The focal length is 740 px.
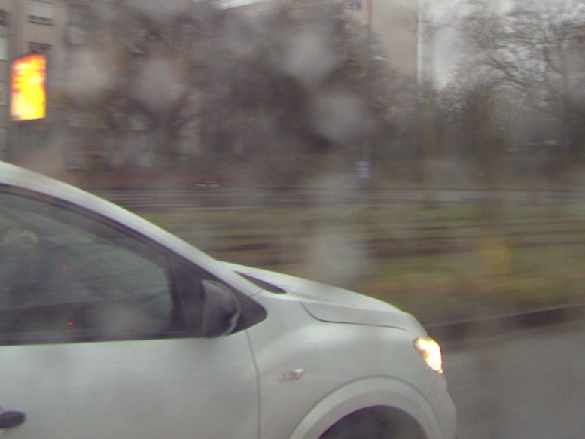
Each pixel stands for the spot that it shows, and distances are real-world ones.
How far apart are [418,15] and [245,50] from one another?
1384 cm

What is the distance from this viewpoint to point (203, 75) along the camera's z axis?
3826 centimetres

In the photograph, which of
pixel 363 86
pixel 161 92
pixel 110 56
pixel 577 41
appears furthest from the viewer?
pixel 577 41

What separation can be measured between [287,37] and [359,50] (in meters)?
3.88

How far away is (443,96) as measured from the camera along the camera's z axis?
45.6 meters

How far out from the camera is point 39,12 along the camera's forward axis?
163ft

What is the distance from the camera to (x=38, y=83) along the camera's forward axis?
2809 centimetres

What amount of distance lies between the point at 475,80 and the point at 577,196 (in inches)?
779

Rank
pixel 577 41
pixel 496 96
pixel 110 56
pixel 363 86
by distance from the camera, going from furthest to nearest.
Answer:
pixel 577 41 → pixel 363 86 → pixel 110 56 → pixel 496 96

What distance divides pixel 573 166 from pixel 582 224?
3239 centimetres

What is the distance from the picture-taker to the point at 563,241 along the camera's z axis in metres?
12.8

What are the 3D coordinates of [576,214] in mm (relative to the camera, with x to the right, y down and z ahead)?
(6723, -169, 19114)

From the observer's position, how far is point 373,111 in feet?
138

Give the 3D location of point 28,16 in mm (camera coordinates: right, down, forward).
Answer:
(-18202, -13462, 48491)

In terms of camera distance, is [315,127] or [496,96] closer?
[496,96]

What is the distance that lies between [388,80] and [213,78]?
10090mm

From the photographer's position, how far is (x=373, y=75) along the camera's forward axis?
137 ft

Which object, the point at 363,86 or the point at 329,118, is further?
the point at 329,118

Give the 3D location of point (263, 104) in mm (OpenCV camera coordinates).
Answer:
(-1646, -5979, 39798)

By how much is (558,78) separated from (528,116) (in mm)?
25053

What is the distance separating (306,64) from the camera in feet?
133

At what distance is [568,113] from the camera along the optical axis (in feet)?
155

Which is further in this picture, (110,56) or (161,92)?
(161,92)
